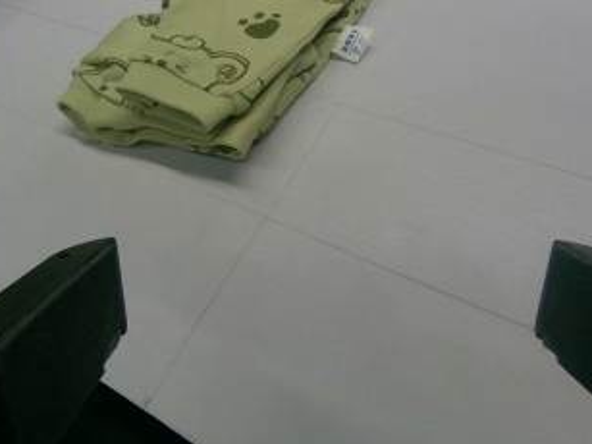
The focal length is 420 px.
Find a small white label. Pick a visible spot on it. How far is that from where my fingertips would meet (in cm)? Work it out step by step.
Where the fingertips would meet: pixel (323, 263), depth ≈ 11.2 cm
Small white label: pixel (351, 41), depth ≈ 27.9 cm
Forward = object depth − fingertip depth = 27.9 − 11.2 = 16.7 cm
Right of the fingertips ≈ 3.3 cm
Down from the fingertips ≈ -13.6 cm
Distance = √(forward² + right² + down²) = √(16.7² + 3.3² + (-13.6)²) = 21.8 cm
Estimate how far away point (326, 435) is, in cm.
17.1
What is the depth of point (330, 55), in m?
0.28
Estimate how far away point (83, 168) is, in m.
0.26
